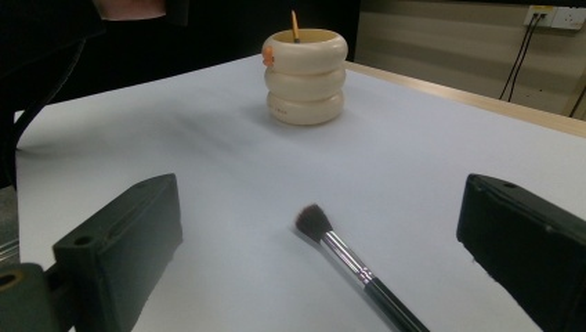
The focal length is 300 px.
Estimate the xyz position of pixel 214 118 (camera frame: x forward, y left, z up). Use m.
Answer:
(0.410, 0.106, 0.064)

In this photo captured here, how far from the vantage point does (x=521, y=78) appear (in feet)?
4.036

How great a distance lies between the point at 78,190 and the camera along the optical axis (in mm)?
293

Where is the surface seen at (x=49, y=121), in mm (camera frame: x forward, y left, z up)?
(432, 354, 64)

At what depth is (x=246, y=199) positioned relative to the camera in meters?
0.270

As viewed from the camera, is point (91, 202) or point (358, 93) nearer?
point (91, 202)

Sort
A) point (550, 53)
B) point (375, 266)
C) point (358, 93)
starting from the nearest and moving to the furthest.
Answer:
point (375, 266)
point (358, 93)
point (550, 53)

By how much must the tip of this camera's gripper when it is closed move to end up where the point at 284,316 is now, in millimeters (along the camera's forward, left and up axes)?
(69, 14, -85)

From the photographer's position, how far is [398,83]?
534 millimetres

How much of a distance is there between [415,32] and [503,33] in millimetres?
367

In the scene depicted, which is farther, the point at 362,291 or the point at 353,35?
the point at 353,35

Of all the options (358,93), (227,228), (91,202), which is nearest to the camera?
(227,228)

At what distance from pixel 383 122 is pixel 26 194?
0.393m

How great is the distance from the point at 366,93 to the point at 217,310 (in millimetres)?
373

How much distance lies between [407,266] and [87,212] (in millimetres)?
268

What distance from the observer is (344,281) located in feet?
0.652

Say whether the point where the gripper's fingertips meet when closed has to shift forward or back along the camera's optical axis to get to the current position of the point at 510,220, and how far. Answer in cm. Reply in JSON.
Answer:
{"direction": "back", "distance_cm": 3.9}

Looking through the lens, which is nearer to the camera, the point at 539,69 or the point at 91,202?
the point at 91,202

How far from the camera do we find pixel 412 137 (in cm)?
34.6

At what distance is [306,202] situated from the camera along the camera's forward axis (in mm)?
263

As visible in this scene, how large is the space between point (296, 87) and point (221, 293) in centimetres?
23.4

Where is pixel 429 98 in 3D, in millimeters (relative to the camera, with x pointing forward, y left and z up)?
(432, -197, 96)

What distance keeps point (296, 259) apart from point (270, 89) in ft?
0.743

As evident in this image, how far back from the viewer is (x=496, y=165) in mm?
296

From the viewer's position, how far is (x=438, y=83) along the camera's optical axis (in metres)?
1.466

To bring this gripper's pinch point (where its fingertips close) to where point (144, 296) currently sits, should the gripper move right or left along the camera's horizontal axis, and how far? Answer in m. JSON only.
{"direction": "left", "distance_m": 0.044}

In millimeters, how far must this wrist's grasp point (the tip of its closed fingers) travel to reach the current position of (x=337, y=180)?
178
